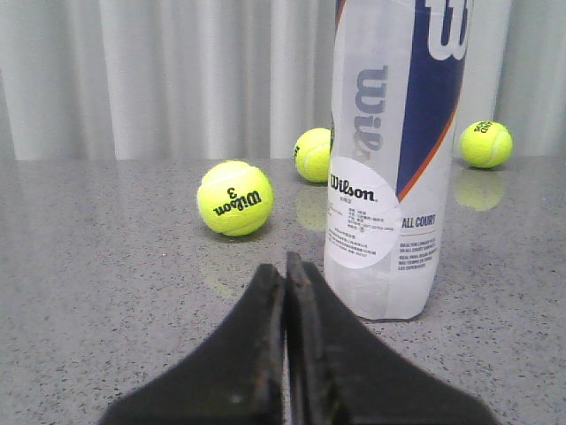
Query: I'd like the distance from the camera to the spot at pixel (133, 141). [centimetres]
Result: ~64.4 centimetres.
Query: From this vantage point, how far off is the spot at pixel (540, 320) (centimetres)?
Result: ~27.9 centimetres.
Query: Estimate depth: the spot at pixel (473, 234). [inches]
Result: ~16.0 inches.
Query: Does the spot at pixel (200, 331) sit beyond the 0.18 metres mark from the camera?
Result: Yep.
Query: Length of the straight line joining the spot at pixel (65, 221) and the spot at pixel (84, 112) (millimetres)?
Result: ~267 millimetres.
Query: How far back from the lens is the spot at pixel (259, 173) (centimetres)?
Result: ~38.9 centimetres.
